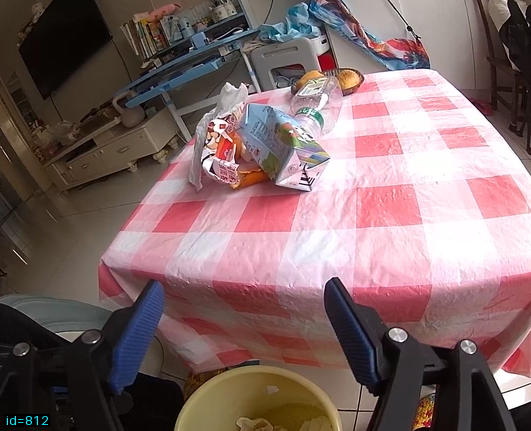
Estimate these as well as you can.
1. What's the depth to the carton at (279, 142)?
25.4 cm
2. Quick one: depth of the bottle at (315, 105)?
30.6 cm
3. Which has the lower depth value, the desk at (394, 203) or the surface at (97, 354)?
the surface at (97, 354)
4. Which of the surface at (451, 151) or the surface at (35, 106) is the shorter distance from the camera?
the surface at (451, 151)
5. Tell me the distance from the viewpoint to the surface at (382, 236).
18.7 cm
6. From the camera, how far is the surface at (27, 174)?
278.9 cm
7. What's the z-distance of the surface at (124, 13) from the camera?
120.1 cm
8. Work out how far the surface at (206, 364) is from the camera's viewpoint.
38.1 cm
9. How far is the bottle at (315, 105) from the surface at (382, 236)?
19.5 cm
